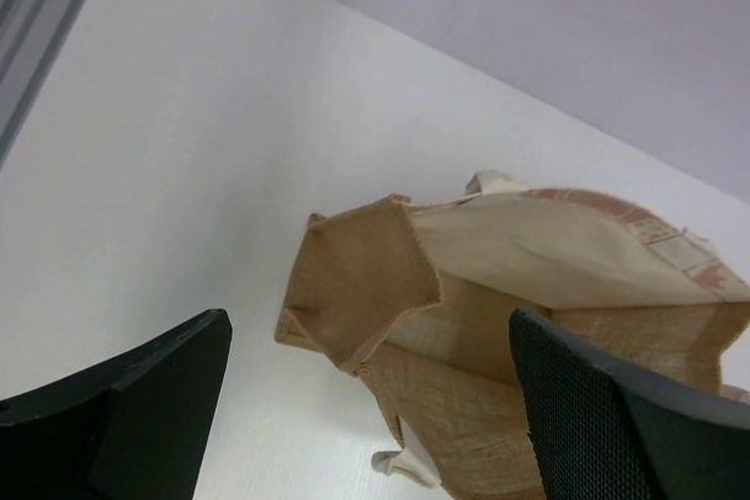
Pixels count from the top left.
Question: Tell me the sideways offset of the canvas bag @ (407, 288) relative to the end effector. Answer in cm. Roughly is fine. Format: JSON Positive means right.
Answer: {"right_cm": 3}

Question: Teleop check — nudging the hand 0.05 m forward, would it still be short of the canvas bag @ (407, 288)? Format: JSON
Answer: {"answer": true}

